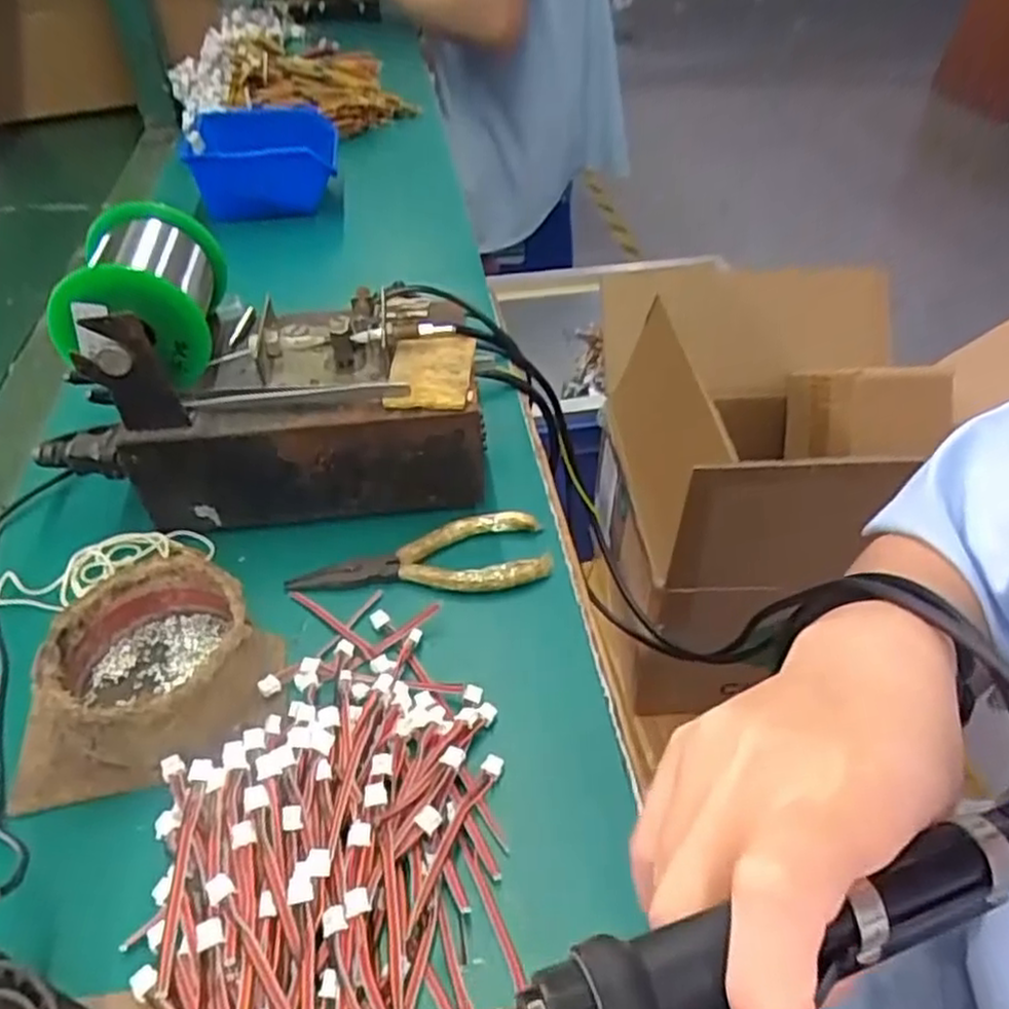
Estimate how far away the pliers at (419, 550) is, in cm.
38.7
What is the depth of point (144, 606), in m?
0.31
